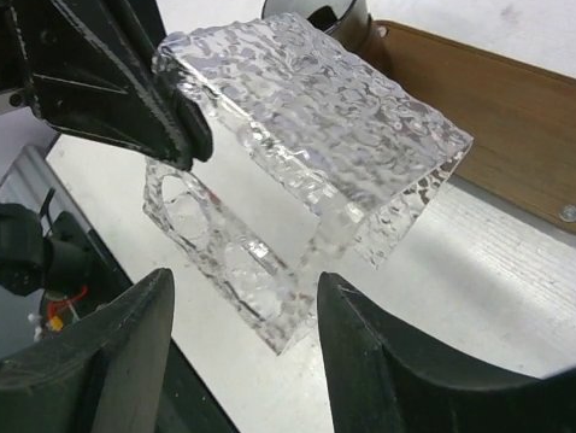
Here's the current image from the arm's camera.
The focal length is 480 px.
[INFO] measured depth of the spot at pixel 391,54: 44 cm
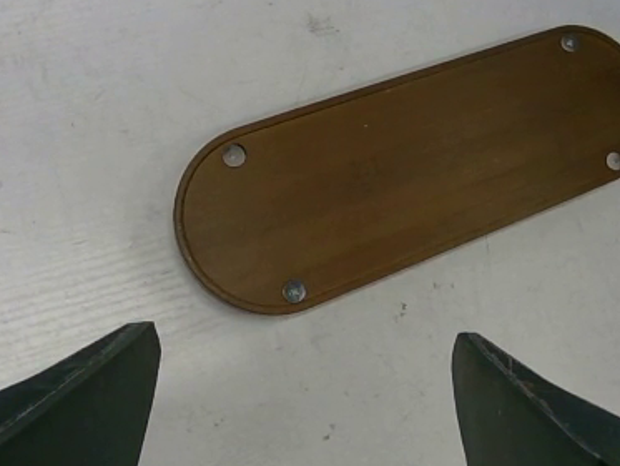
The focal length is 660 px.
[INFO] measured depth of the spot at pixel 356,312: 37 cm
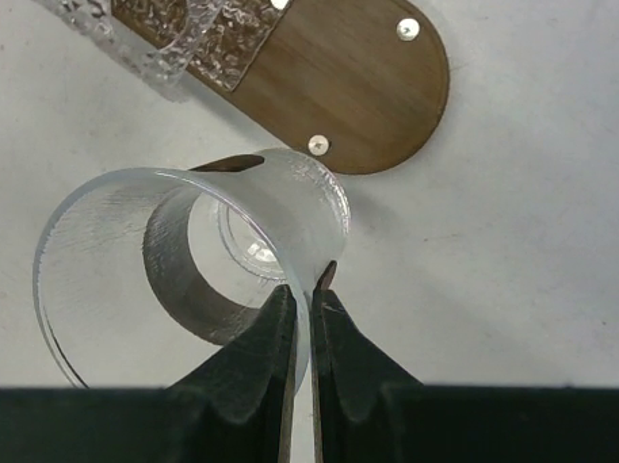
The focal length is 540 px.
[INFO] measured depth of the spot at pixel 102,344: 17 cm
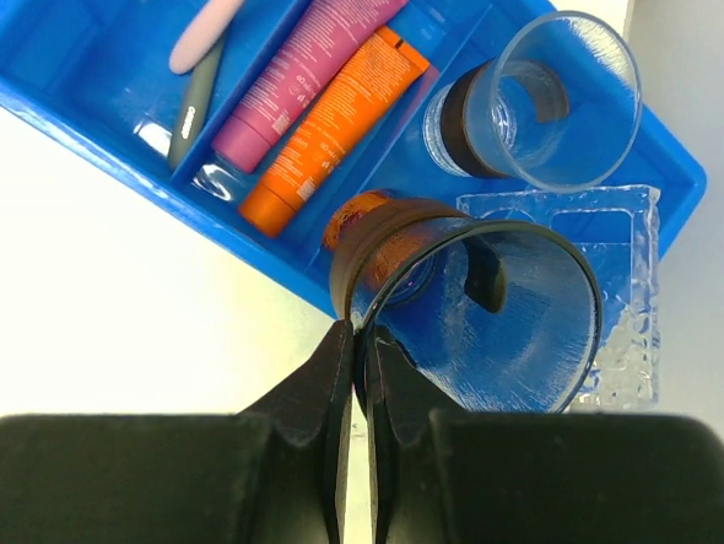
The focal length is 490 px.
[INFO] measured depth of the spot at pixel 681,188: 30 cm
